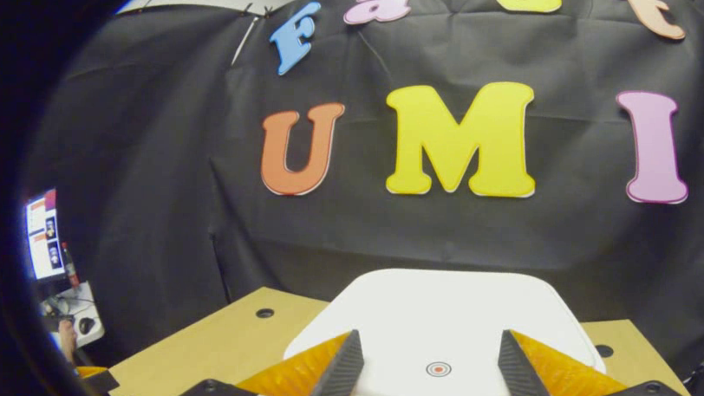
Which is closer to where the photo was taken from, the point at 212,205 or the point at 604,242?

the point at 604,242

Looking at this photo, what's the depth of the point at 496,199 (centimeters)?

55.2cm

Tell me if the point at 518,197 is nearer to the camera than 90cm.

yes

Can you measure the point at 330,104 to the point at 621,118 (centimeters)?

75.1cm

